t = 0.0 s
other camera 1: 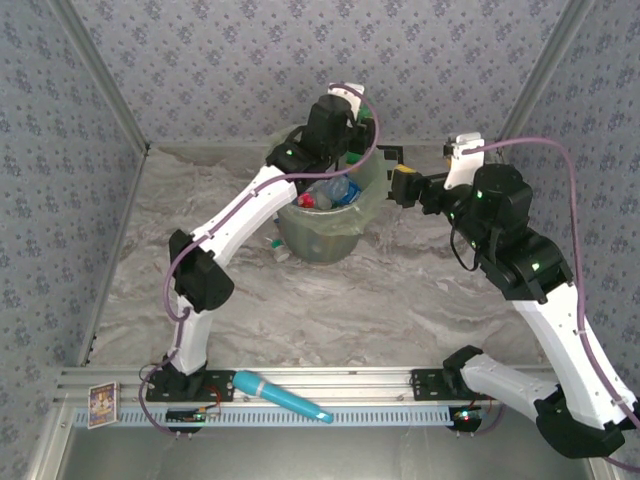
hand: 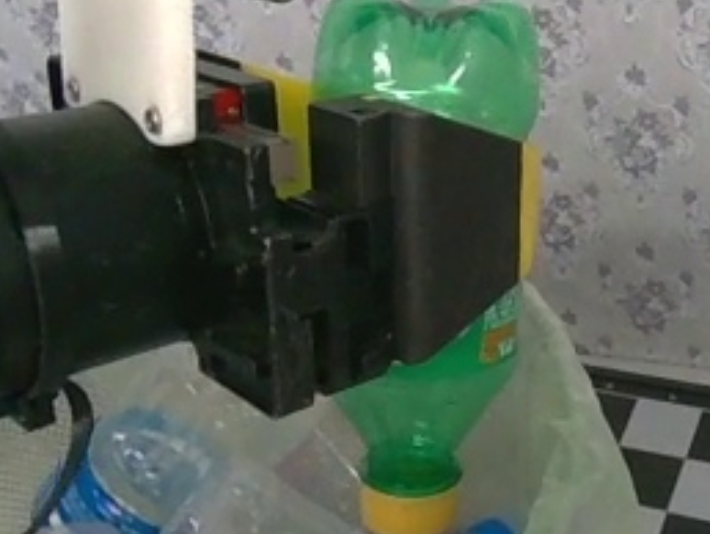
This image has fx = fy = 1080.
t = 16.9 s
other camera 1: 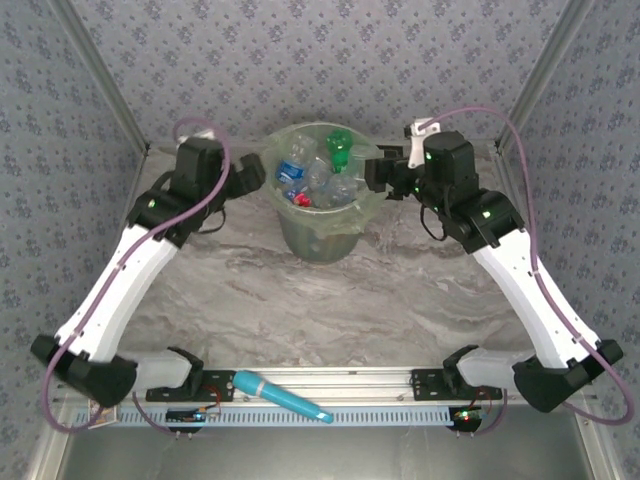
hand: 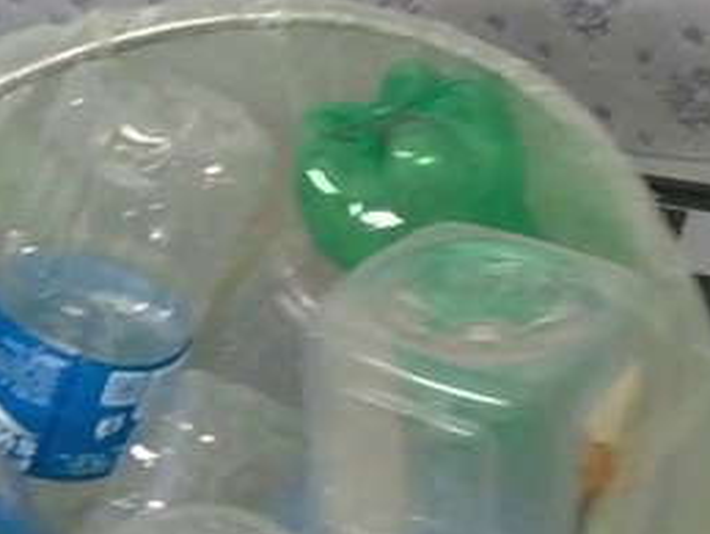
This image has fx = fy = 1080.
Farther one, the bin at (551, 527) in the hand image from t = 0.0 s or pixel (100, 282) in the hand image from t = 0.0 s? The bin at (551, 527) in the hand image from t = 0.0 s is more distant.
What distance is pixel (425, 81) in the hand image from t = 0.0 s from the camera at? Looks like 27.0 centimetres.
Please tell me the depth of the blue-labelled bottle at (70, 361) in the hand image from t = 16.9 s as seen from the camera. 32.7 centimetres, roughly.
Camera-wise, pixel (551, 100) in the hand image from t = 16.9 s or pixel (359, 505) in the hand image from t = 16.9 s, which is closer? Pixel (359, 505) in the hand image from t = 16.9 s.
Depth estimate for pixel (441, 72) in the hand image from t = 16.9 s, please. 30.2 centimetres or so.
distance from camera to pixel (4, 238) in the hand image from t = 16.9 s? I'd say 35.9 centimetres.
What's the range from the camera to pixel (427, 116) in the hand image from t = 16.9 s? About 27.4 centimetres.
